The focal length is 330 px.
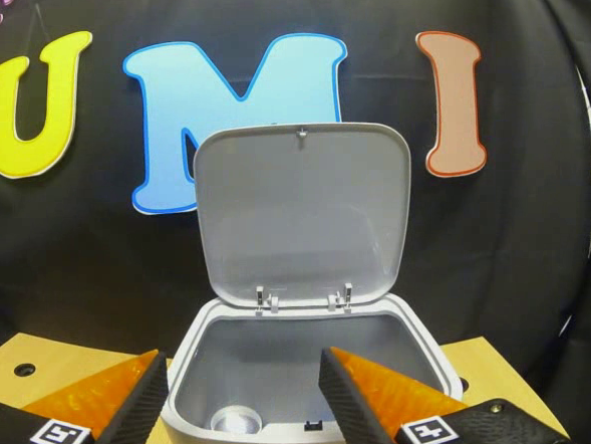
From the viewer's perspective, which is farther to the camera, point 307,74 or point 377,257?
point 307,74

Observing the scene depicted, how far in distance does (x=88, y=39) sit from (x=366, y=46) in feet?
1.522

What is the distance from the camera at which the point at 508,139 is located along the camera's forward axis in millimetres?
485

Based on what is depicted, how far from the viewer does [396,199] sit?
26.4 cm

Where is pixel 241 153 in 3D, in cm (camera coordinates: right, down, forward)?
(-4.3, -6.4, 25.3)

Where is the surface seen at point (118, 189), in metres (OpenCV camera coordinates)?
(-0.268, -0.057, 0.435)

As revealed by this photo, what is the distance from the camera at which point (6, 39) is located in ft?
1.136

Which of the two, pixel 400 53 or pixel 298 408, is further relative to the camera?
pixel 400 53

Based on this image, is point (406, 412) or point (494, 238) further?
point (494, 238)

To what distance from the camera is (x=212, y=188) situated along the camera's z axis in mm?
266

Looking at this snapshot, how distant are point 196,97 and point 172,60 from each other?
3.15 inches

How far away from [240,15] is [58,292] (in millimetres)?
651

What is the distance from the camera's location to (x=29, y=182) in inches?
16.26

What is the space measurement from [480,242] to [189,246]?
516 millimetres

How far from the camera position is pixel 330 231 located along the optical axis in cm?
28.0

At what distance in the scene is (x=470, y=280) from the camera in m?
0.550

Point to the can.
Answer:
[237,421]

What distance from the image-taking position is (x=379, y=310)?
0.297 m
